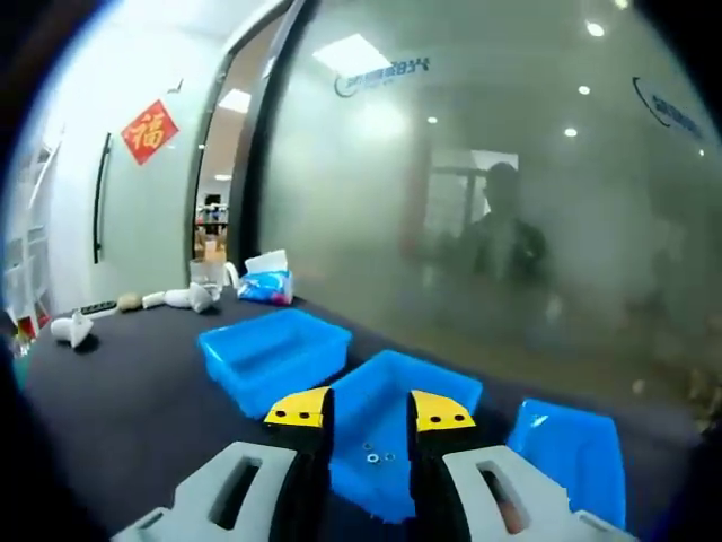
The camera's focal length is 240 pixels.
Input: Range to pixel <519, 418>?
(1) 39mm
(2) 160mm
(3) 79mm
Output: (2) 160mm
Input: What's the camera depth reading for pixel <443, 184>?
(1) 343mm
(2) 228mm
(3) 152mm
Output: (1) 343mm
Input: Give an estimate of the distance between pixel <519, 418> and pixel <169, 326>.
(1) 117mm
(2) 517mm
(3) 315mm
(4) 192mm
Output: (2) 517mm
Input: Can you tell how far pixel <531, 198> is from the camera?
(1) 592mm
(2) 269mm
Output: (2) 269mm
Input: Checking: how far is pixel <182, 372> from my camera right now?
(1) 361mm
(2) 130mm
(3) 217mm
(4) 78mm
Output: (3) 217mm
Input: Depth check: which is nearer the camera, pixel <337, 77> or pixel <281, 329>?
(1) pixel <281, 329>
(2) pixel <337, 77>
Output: (1) pixel <281, 329>
